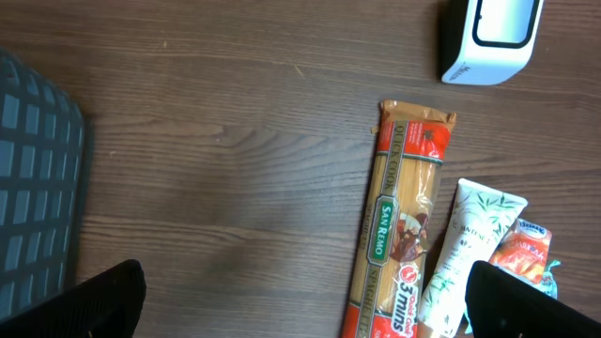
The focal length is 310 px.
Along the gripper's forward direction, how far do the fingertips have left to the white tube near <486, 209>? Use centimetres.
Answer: 23.0 centimetres ahead.
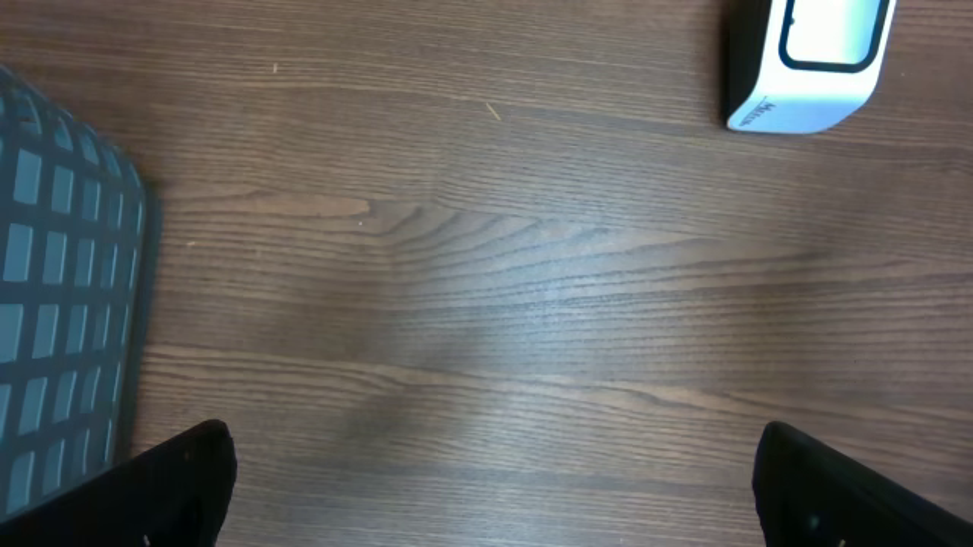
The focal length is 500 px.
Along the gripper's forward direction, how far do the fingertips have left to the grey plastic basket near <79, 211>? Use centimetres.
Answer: 19.0 centimetres ahead.
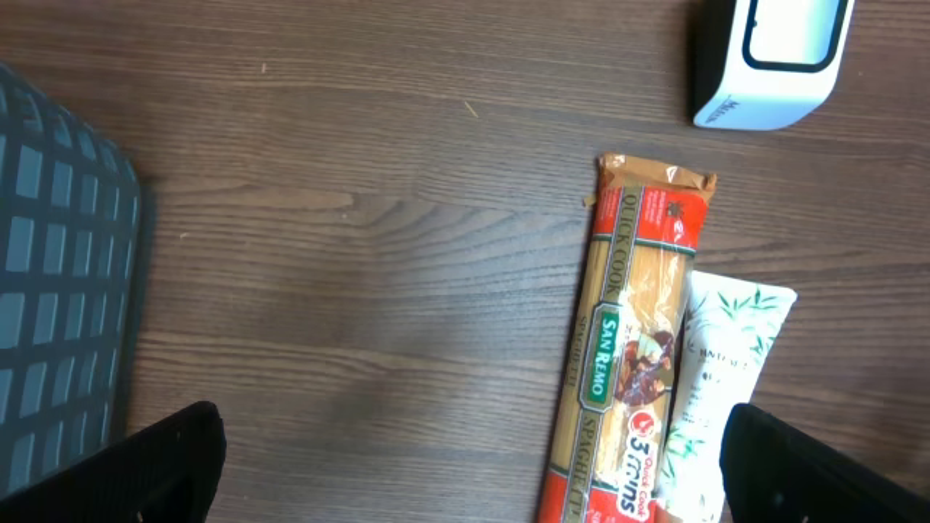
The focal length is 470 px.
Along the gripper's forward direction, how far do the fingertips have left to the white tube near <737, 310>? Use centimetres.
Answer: 23.8 centimetres ahead.
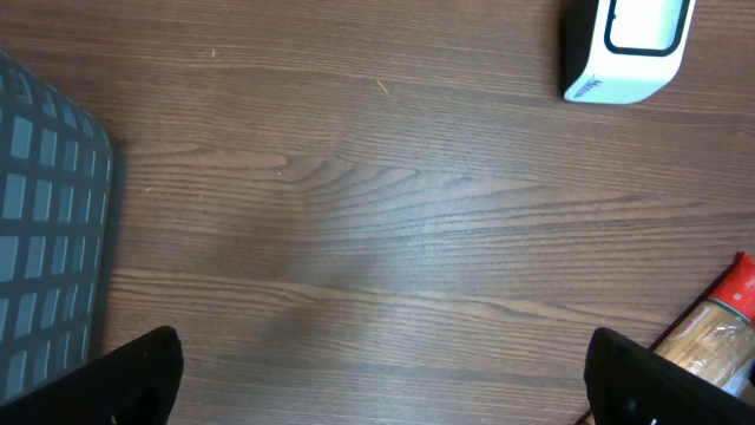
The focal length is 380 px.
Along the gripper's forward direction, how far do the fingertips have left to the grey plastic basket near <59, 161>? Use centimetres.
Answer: 18.9 centimetres ahead.
